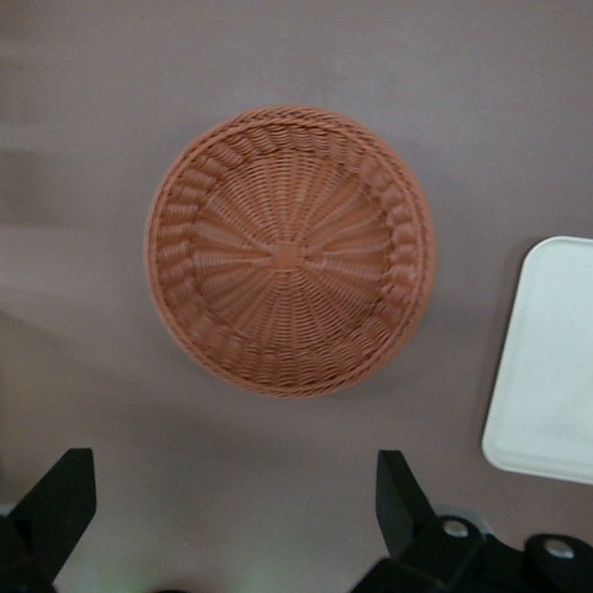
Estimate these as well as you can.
Q1. At which pixel can you see a wicker basket, and how far away, in millimeters? It may not be in the frame, in which case answer 'N/A'.
A1. (292, 250), 520 mm

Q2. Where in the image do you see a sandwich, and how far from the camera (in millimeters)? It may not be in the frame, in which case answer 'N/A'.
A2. N/A

